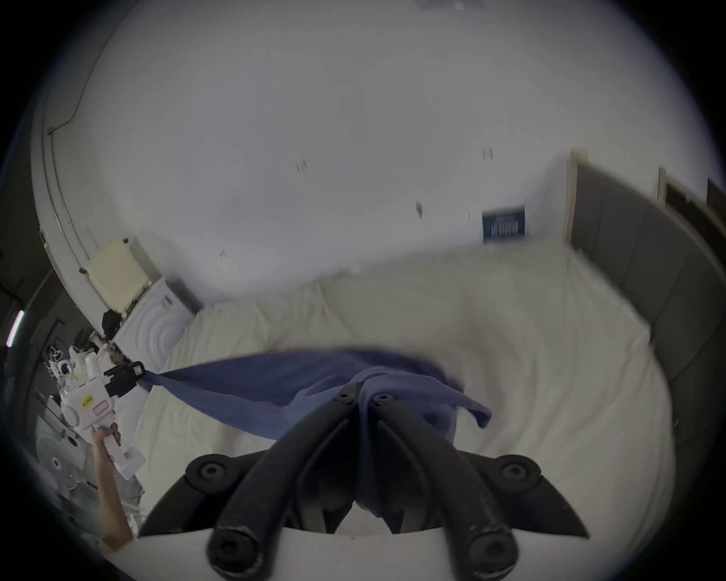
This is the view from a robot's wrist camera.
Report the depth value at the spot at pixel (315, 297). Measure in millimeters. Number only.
748

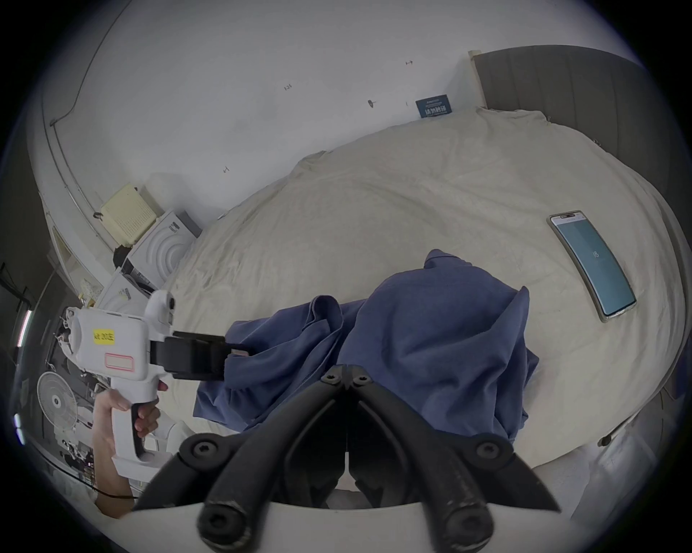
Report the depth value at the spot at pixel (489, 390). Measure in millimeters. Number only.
95

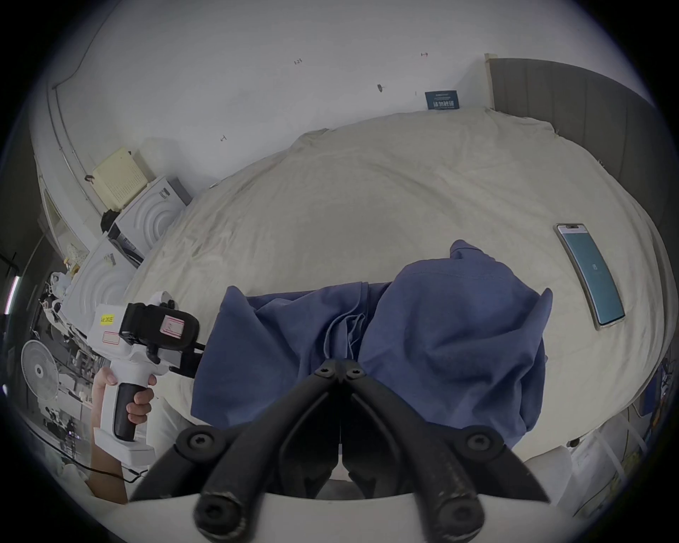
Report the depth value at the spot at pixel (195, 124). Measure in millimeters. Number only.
861

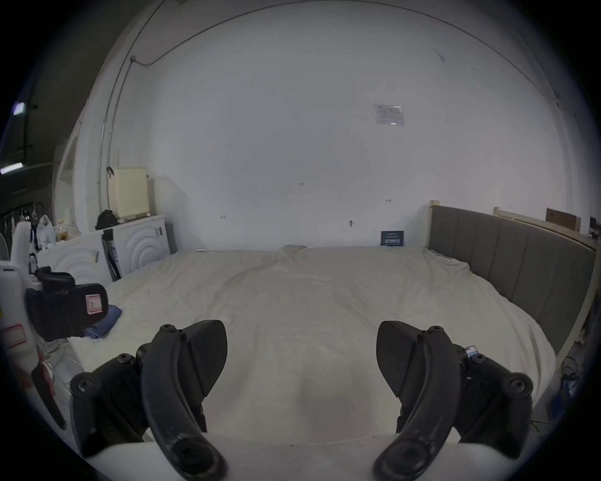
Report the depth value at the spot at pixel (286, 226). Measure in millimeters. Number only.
1271

